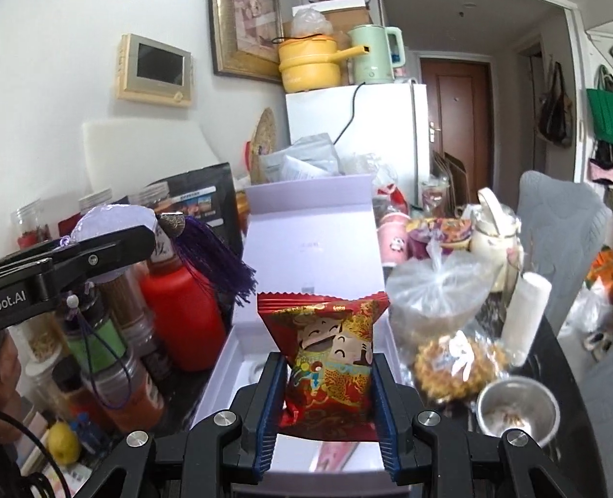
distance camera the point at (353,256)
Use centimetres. 45.4
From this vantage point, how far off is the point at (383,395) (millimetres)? 85
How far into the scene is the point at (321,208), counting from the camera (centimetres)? 53.3
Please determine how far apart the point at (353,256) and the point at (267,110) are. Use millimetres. 480
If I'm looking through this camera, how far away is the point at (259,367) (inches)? 15.8
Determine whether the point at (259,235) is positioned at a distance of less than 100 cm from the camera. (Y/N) Y
